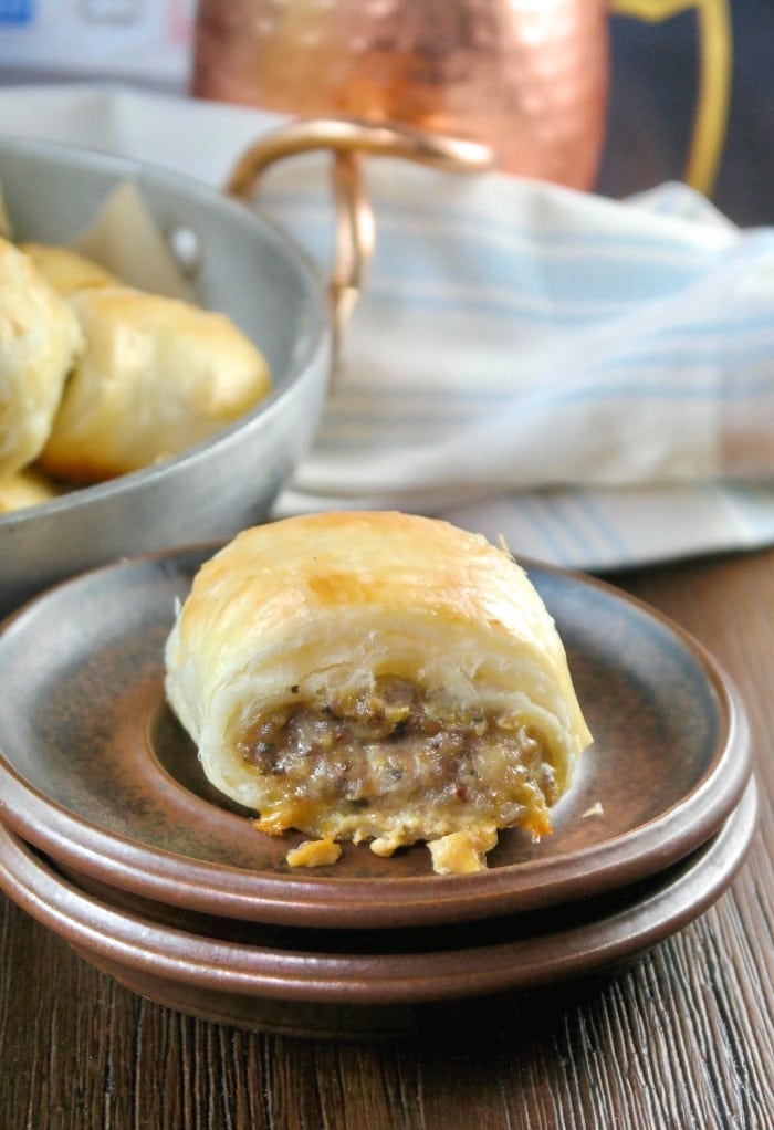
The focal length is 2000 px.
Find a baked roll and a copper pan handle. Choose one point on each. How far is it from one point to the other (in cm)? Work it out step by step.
Baked roll: pixel (375, 684), depth ≈ 35.3 cm
Copper pan handle: pixel (354, 186), depth ≈ 55.3 cm
Offset in the image plane ≈ 12.6 cm
Depth offset = 55.3 − 35.3 = 20.0 cm
Straight-line distance = √(offset in the image plane² + depth offset²) = √(12.6² + 20.0²) = 23.6 cm
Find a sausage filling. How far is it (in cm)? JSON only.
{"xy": [397, 764], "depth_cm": 35.3}
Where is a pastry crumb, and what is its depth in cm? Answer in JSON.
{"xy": [462, 851], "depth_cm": 33.6}
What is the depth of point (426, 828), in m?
0.346
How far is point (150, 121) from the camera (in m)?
0.602
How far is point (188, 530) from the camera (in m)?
0.431
